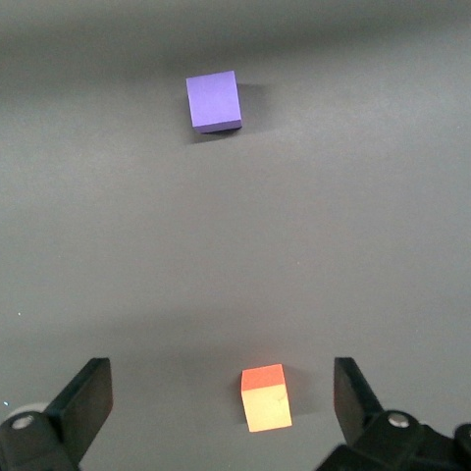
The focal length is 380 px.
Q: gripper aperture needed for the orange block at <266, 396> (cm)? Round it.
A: Just about 6 cm.
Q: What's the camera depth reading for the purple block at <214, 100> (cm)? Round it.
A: Its depth is about 47 cm.
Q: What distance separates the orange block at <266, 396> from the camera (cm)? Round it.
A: Approximately 52 cm.
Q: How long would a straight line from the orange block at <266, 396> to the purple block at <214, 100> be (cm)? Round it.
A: I get 40 cm.
